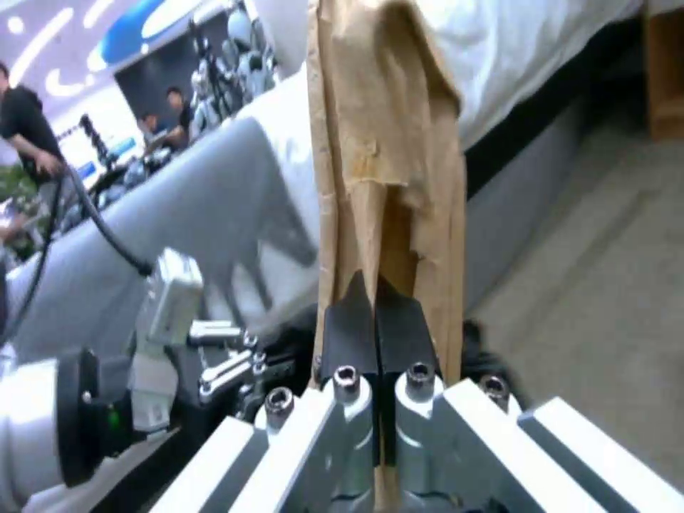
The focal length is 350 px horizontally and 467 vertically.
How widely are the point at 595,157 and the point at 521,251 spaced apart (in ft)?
1.320

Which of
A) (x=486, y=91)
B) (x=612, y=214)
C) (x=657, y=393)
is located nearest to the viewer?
(x=657, y=393)

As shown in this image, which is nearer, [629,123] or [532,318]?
[532,318]

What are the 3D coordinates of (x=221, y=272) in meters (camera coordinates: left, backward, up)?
(0.194, -0.565, -0.024)

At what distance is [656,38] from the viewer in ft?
3.038

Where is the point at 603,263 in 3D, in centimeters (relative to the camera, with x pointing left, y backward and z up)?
(-58.8, -78.0, -1.9)

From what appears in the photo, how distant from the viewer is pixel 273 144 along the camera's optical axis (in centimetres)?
57.7

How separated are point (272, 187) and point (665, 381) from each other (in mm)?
679

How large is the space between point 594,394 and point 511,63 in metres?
0.509

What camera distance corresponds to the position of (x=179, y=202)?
1.772 feet

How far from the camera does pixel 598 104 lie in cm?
127.1

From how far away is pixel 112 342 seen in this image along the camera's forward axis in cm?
52.3

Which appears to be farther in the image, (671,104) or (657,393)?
(671,104)

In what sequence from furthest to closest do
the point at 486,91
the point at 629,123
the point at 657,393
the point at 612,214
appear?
the point at 629,123 > the point at 612,214 > the point at 486,91 > the point at 657,393

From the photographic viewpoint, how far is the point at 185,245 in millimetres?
545

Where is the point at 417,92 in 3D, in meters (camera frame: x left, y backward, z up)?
(-0.029, -0.135, 0.046)

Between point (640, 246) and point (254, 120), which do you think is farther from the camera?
point (640, 246)

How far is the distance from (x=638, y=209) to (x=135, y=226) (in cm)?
108.3

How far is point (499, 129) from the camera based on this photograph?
828mm

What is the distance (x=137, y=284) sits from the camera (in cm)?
52.7

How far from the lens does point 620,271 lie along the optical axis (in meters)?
0.748

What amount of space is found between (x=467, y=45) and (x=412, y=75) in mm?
667

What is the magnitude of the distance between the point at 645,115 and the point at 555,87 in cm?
46.1
